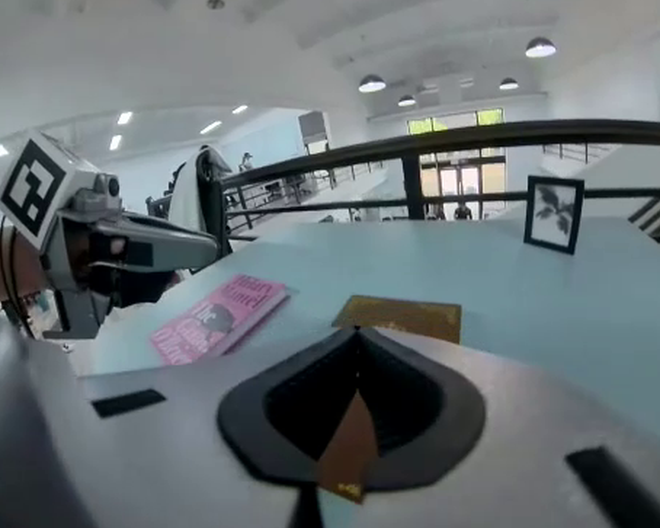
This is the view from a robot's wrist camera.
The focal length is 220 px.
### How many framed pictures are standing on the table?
Just one

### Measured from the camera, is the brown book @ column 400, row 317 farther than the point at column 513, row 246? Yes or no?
no

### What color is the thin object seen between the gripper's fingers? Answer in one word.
Brown

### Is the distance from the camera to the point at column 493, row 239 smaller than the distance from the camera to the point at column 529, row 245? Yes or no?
no

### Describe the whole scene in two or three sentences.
A gripper's view looks across a pale blue table holding a pink book, a brown, book-like item and a small black-framed picture. Another robotic gripper with a black-and-white square marker is on the left. Behind the table are a dark railing and a large, bright white room with hanging lamps.

